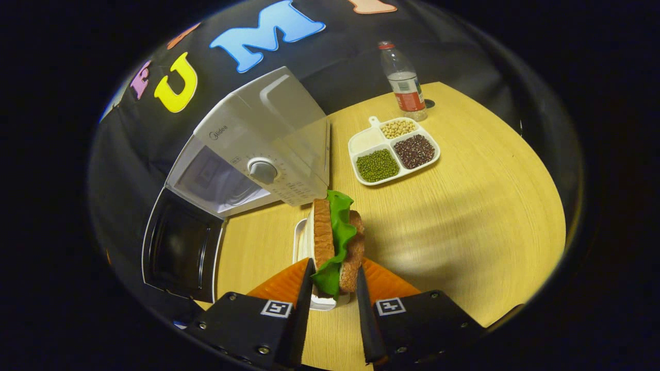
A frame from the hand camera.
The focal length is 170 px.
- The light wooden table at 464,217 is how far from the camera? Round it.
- 0.16 m
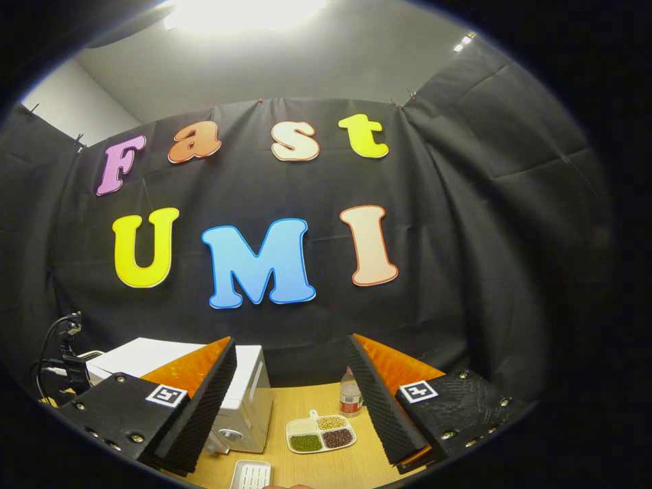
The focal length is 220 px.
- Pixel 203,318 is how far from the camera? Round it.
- 0.57 m
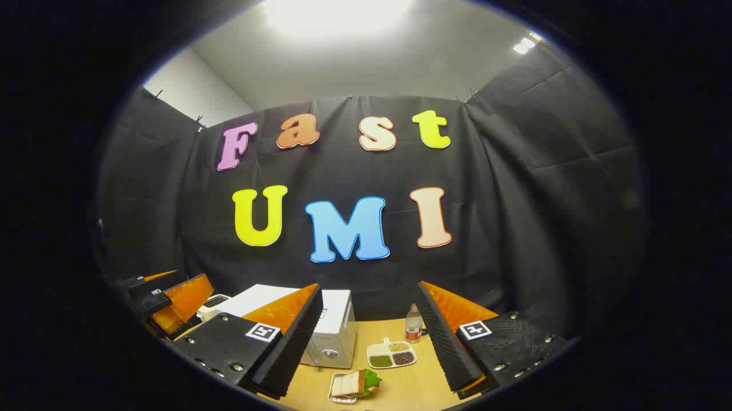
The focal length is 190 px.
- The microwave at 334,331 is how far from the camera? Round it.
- 0.34 m
